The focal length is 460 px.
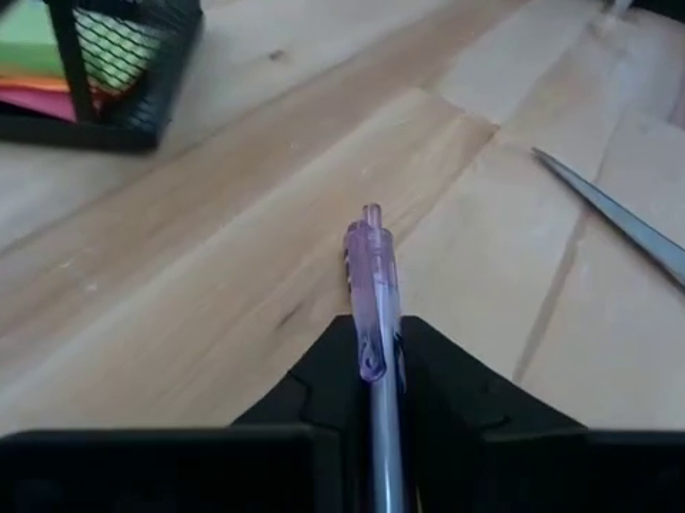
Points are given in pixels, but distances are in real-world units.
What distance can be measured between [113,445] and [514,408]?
2.02 inches

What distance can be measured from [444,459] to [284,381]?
28 millimetres

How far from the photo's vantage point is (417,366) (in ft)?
0.278

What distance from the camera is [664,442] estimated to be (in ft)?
0.115

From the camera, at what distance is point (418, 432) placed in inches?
3.33

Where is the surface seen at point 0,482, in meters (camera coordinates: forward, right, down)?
(0.035, -0.026, 0.018)

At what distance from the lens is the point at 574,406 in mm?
129

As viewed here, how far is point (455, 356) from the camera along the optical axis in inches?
3.25

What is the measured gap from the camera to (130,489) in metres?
0.035

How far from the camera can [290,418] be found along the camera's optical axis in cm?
6.2

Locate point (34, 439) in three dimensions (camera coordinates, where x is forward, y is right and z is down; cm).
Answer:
(3.5, -2.4, 1.4)

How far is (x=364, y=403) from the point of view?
3.42 inches

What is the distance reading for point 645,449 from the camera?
3.5 centimetres

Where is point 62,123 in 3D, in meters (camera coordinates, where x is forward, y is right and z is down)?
(0.163, -0.100, -0.048)
